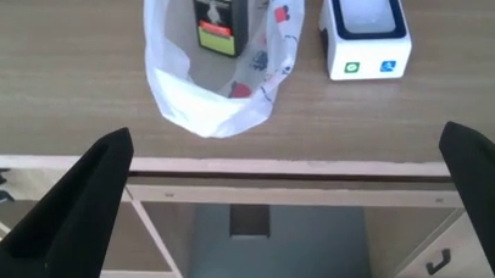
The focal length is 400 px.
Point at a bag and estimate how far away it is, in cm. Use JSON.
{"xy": [211, 100], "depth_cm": 37.6}
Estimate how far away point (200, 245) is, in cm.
111.8
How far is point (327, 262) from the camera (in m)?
1.09
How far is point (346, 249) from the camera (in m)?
1.11
